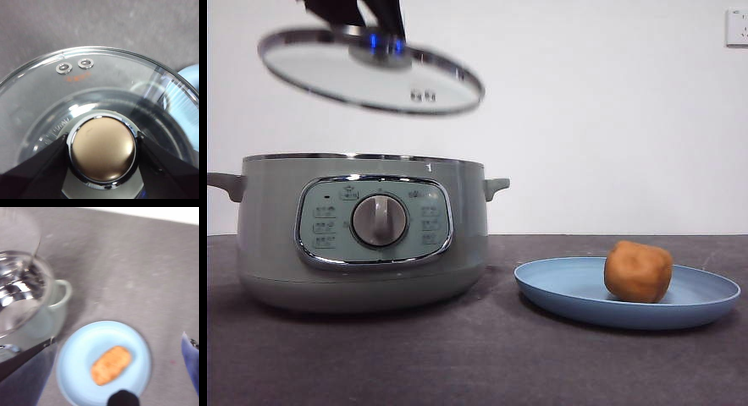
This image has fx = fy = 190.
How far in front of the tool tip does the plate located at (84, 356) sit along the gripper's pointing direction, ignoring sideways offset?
247 millimeters
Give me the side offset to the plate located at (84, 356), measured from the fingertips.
left: 82 millimeters
